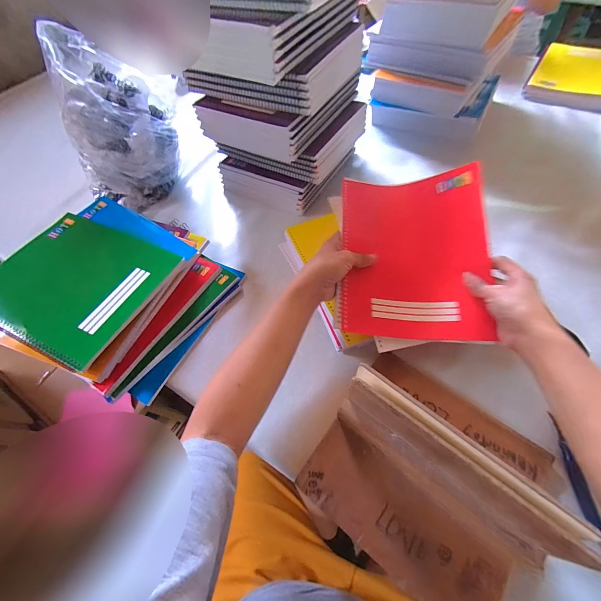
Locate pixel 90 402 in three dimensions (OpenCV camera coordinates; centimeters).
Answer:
(-60.8, 29.5, 83.3)

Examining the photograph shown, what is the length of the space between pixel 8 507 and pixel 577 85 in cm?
171.0

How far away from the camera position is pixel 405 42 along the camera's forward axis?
23.12 inches

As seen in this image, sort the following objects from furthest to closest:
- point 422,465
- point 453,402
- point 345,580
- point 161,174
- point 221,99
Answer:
point 161,174, point 221,99, point 345,580, point 453,402, point 422,465

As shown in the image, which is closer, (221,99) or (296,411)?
(296,411)

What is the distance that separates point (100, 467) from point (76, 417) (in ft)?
0.68

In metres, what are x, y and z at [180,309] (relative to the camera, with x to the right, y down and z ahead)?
(-0.191, 0.014, 0.459)

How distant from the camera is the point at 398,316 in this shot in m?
0.38

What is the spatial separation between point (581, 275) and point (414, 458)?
41.4 centimetres

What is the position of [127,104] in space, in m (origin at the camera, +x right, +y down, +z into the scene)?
(-0.301, -0.341, 0.502)

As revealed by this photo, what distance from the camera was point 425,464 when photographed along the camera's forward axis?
28.7cm

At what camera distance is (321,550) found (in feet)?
1.44

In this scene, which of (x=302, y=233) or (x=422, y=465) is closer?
(x=422, y=465)

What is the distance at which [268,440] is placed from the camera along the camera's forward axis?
37.3cm

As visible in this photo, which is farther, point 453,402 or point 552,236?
point 552,236

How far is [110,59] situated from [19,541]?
1156 millimetres

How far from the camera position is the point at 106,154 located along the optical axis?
0.50m

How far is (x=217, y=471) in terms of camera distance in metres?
0.25

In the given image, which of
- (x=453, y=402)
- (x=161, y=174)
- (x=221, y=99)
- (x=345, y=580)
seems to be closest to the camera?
(x=453, y=402)

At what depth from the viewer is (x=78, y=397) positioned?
0.81 metres

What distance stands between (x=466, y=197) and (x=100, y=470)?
1.19m

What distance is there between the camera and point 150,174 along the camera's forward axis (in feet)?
1.87

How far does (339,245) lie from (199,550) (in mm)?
343
